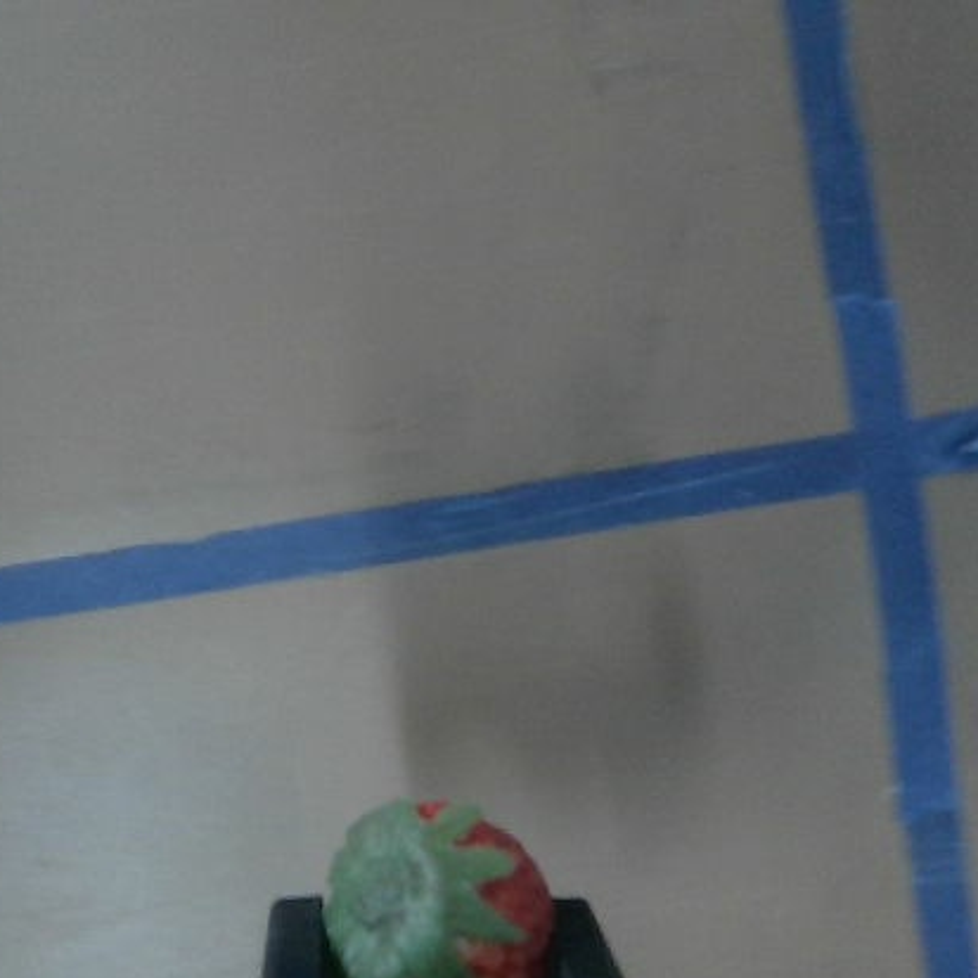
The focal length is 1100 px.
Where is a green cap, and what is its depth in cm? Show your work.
Position in the image: (434, 929)
Opposite edges: (330, 938), (489, 902)
Size in pixels = sqrt((489 - 330)^2 + (938 - 902)^2) = 163 px
True size ≈ 2.2 cm
Depth = focal length * true size / size in pixels = 1100 * 2.2 / 163 = 14.8 cm
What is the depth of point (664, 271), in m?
0.183
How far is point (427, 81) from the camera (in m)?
0.181
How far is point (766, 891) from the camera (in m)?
0.192
